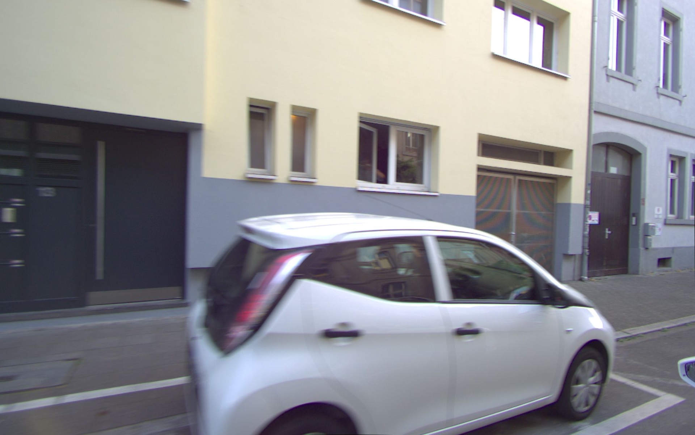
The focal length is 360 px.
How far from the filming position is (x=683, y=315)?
604 centimetres

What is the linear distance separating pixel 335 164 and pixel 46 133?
12.9ft

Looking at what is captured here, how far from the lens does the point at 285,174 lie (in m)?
5.16

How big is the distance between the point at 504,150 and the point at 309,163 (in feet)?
15.4

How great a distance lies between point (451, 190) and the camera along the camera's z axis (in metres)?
6.55

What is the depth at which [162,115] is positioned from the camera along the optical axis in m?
4.23

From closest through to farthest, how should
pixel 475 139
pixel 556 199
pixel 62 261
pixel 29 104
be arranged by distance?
pixel 29 104 → pixel 62 261 → pixel 475 139 → pixel 556 199

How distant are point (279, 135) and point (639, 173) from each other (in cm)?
1028

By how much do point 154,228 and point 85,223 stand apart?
72 centimetres

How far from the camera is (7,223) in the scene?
394cm

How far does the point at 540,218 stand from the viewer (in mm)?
8299

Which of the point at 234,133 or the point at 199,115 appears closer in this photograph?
the point at 199,115

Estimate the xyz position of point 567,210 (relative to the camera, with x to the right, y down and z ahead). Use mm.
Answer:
(4981, -217, 8154)

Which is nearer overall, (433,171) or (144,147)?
(144,147)

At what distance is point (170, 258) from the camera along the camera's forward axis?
470cm

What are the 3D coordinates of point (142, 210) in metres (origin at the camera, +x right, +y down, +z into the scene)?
(-2.67, -0.12, 4.58)

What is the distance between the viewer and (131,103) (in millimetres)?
4080

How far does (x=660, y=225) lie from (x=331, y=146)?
1080 centimetres

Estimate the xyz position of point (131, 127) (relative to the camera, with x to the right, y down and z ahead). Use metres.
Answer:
(-2.73, -1.11, 4.46)

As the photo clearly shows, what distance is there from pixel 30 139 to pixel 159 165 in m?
1.31

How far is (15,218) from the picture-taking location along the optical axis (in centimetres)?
398

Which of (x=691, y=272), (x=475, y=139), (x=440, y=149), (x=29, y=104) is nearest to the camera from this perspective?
(x=29, y=104)
